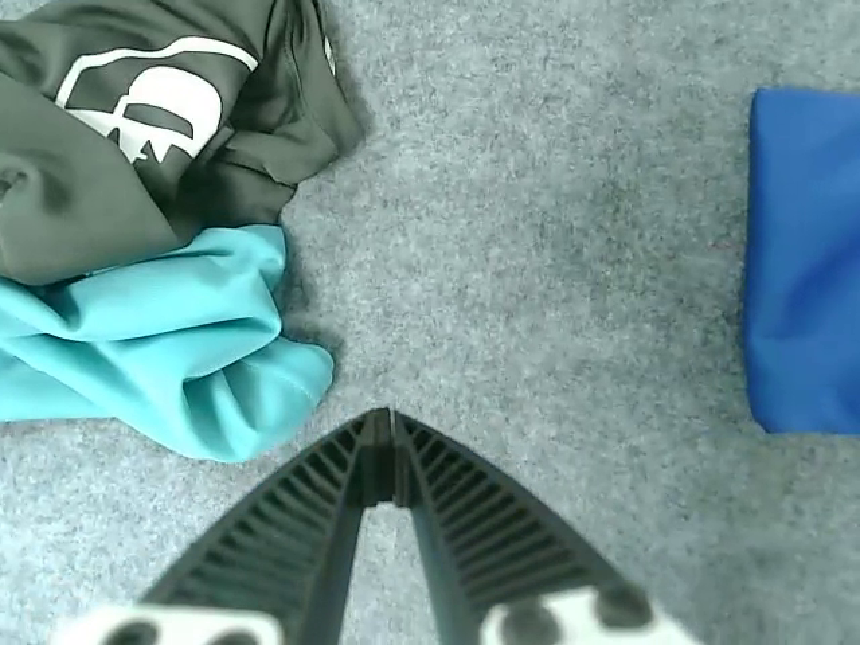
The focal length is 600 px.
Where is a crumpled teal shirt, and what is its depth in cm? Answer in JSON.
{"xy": [161, 341], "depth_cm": 24.6}
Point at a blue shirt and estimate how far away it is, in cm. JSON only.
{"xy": [806, 255], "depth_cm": 25.8}
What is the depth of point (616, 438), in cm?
27.3
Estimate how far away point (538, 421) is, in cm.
27.6
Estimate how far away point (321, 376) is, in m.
0.267
